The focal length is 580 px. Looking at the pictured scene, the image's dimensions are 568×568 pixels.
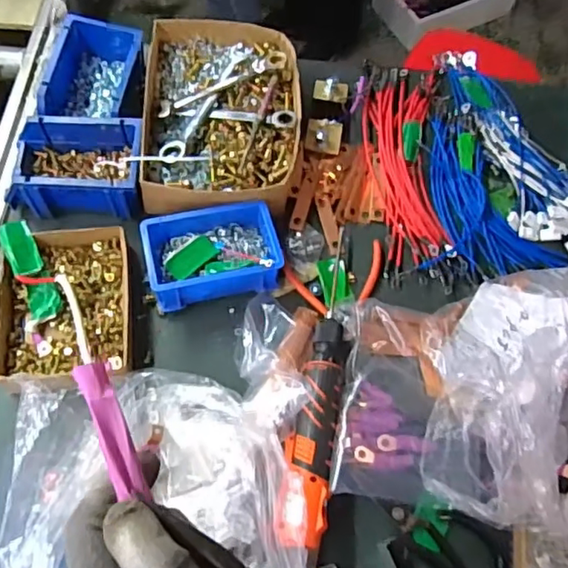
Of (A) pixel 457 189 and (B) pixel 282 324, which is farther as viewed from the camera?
(A) pixel 457 189

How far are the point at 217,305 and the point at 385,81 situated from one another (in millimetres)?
412

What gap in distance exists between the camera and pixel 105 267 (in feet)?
2.228

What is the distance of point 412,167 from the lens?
78.2 centimetres

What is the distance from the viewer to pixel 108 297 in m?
0.666

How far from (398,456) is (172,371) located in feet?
0.819

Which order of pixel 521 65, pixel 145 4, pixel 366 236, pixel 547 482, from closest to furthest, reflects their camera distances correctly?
pixel 547 482 → pixel 366 236 → pixel 521 65 → pixel 145 4

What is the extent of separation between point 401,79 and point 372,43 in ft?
4.070

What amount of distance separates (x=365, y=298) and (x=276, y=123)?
0.825 feet

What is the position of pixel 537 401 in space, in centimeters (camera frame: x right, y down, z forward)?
(22.3, 10.4, 51.5)

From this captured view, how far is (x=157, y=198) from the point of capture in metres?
0.703

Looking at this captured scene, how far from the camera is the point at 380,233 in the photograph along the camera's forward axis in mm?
726

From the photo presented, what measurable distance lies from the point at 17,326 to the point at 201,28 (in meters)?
0.463

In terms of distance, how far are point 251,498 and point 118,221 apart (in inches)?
14.59

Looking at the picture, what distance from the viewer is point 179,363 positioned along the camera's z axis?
65.1 centimetres

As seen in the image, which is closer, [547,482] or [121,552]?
[121,552]

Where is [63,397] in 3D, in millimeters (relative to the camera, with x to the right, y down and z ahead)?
(-216, 111, 573)

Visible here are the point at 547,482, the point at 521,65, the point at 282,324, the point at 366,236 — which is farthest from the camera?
the point at 521,65

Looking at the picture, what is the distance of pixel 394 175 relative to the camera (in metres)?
0.771

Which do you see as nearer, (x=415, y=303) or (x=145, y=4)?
(x=415, y=303)

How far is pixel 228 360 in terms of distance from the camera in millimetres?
649

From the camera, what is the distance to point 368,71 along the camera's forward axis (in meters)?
0.860

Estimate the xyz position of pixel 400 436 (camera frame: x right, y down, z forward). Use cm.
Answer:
(11.9, 15.5, 59.6)
